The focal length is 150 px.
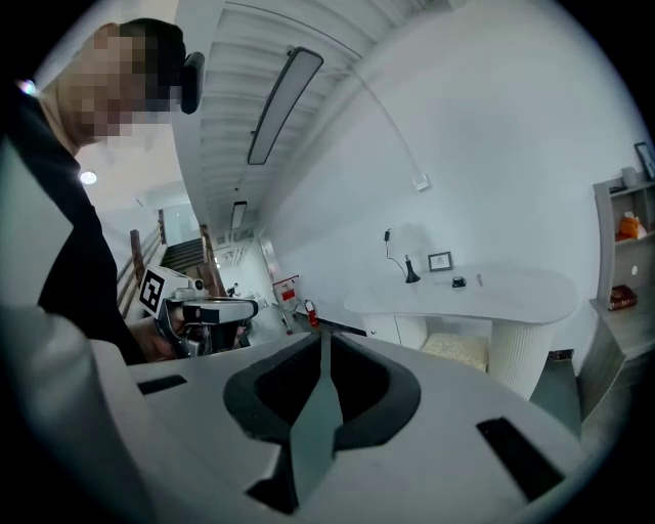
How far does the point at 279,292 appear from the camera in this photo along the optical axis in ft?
8.236

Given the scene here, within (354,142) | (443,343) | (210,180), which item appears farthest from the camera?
(210,180)

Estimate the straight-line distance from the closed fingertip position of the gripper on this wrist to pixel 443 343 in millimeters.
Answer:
996

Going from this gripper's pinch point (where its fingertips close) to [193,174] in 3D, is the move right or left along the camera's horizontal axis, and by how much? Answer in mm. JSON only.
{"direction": "left", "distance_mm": 1422}

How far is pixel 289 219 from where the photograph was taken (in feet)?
7.511

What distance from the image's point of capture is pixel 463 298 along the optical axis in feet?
1.669

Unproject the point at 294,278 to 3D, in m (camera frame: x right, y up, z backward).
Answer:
(-0.579, -0.332, -2.595)

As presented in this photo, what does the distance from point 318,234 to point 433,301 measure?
57.07 inches

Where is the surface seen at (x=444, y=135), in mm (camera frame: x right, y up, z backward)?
(683, 727, -629)

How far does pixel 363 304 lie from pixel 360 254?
64.4 centimetres

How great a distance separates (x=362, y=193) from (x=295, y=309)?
2.476m

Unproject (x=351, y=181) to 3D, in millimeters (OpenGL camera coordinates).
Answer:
(204, 679, -1256)

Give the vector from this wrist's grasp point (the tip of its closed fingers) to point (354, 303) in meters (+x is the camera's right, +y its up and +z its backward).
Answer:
(0.172, -0.221, -0.829)

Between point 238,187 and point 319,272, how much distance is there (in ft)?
6.225

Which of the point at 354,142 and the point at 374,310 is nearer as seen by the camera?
the point at 374,310

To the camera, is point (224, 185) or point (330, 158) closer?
point (330, 158)

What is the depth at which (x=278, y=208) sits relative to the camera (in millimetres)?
2442

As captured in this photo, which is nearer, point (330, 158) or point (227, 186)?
point (330, 158)

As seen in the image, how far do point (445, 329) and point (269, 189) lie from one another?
3.074m

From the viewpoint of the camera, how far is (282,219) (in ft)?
8.024

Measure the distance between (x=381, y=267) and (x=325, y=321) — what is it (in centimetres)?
149.8

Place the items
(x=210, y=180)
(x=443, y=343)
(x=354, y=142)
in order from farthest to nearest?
(x=210, y=180) > (x=354, y=142) > (x=443, y=343)

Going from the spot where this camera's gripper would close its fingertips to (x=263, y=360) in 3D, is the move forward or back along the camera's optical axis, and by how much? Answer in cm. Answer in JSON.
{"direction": "back", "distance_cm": 3.6}

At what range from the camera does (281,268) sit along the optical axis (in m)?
3.093

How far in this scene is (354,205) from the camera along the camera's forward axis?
1318 mm

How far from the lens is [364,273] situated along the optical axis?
1.457 metres

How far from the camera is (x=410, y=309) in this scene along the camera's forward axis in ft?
2.036
